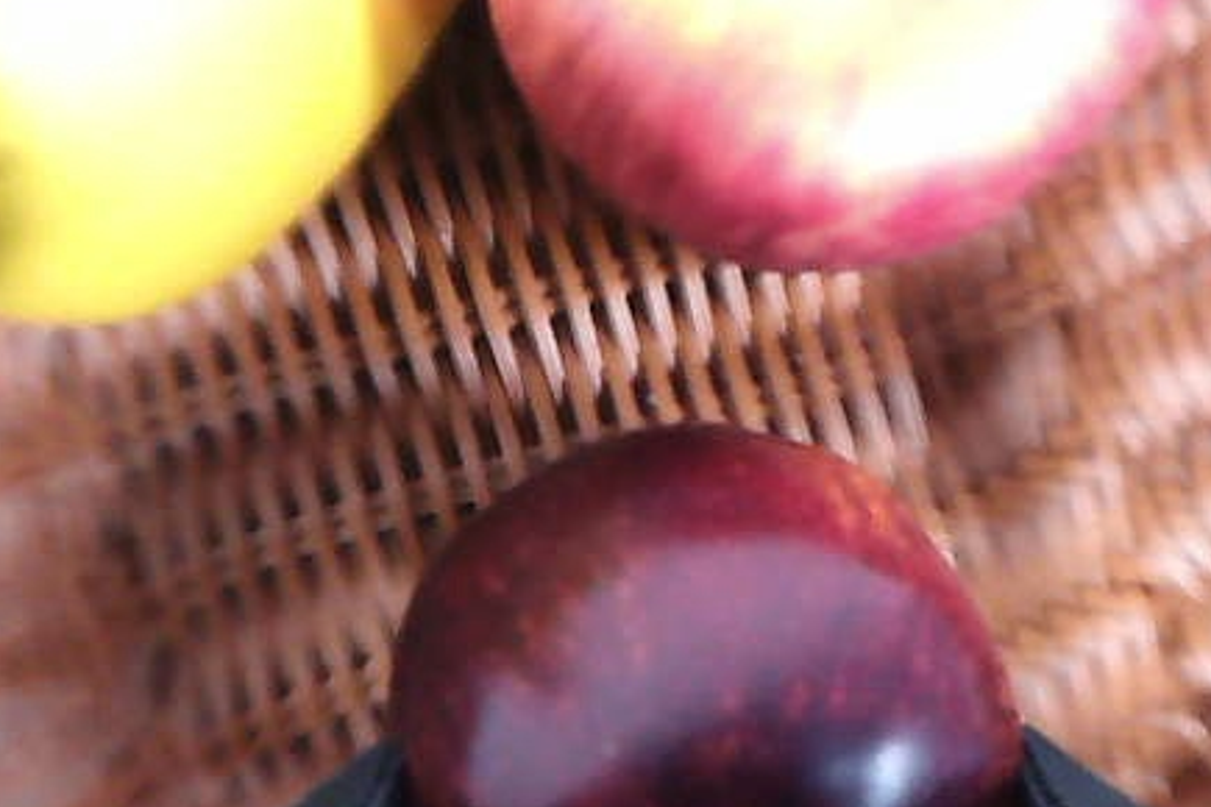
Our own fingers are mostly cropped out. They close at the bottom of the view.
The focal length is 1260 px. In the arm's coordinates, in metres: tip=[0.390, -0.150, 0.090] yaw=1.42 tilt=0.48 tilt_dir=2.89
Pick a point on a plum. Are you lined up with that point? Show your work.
Plum: at (705, 761)
Spot straight below the gripper: (721, 771)
Gap right in the image ~ -0.003 m
Gap up in the image ~ 0.004 m
Image right, in the arm's axes = (cos(yaw), sin(yaw)) = (cos(1.42), sin(1.42)) = (0.150, 0.989)
Image up, in the arm's axes = (-sin(yaw), cos(yaw)) = (-0.989, 0.150)
Move = gap right * image right + gap up * image up = -0.003 * (0.150, 0.989) + 0.004 * (-0.989, 0.150) = (-0.004, -0.002) m
Goal = tip + move = (0.390, -0.150) + (-0.004, -0.002) = (0.386, -0.152) m
Distance to move = sqrt((-0.004)**2 + (-0.002)**2) = 0.004 m
Lined up (within 0.02 m)? 0.004 < 0.02, so yes
